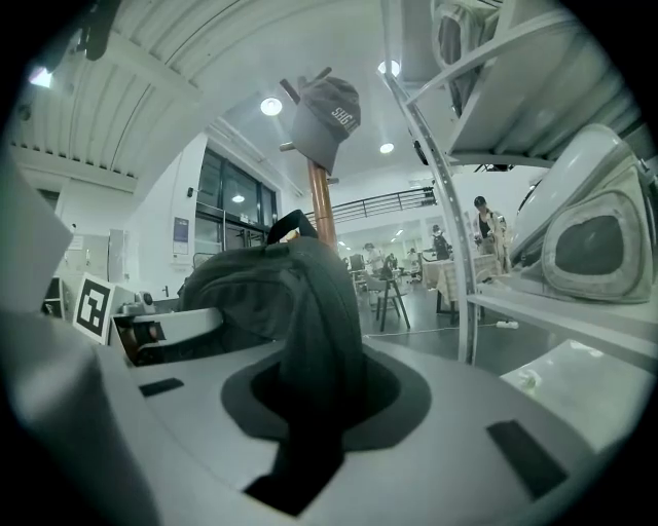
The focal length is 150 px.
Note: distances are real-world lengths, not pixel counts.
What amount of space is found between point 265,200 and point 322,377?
6098 mm

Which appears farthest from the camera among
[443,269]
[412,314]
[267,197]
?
[267,197]

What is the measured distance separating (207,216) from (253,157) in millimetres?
2401

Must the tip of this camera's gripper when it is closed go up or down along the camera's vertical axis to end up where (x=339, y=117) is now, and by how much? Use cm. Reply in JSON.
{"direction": "up", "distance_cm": 31.5}

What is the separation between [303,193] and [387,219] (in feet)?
12.00

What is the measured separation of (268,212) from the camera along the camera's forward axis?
5.43 metres

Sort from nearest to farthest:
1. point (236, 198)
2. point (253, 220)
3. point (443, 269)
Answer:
point (443, 269)
point (236, 198)
point (253, 220)

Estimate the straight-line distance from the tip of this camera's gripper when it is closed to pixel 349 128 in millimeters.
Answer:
341

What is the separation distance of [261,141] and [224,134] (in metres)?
1.08

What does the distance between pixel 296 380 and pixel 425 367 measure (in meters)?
0.07

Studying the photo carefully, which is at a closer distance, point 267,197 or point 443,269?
point 443,269

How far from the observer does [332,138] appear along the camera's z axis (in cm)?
25.2

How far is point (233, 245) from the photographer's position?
382.7 cm

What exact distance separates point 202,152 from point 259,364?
451.5cm

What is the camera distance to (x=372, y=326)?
1977 millimetres

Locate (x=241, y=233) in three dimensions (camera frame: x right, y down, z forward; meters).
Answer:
(-2.474, -0.754, 4.112)

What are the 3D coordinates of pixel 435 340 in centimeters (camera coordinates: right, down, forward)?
(111.4, 83.1, 129.3)

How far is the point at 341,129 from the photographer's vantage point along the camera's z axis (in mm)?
243

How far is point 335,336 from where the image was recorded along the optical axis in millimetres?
83

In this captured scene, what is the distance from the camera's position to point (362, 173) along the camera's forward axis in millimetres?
5499

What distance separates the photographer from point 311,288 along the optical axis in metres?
0.09

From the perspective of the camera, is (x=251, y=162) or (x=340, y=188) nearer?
(x=251, y=162)

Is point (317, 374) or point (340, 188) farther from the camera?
point (340, 188)

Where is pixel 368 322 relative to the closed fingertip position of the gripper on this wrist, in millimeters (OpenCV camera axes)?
(622, 868, 2046)

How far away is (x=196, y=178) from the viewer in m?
2.50

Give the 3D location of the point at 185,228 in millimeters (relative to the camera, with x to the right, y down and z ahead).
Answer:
(-2696, -597, 2321)

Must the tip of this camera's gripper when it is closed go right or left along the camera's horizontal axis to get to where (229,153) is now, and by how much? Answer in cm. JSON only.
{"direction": "left", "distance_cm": 268.2}
